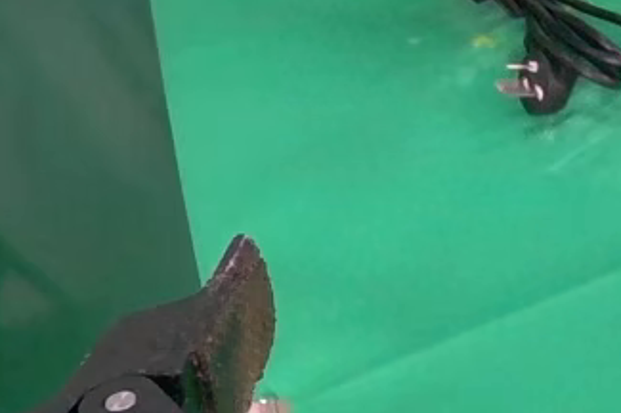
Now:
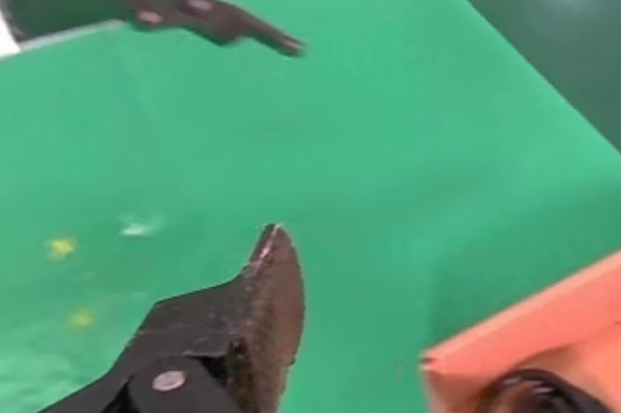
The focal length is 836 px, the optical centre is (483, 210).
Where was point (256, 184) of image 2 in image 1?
out of view
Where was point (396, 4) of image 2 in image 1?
out of view
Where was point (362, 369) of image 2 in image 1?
out of view
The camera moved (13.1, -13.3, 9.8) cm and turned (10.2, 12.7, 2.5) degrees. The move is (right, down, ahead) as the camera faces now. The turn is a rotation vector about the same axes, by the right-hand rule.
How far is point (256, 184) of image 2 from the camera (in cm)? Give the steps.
Match in image 1: out of view, so can't triangulate
Estimated depth ≈ 54.5 cm
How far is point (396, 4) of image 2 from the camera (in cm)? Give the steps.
Match in image 1: out of view, so can't triangulate
Estimated depth ≈ 70.5 cm
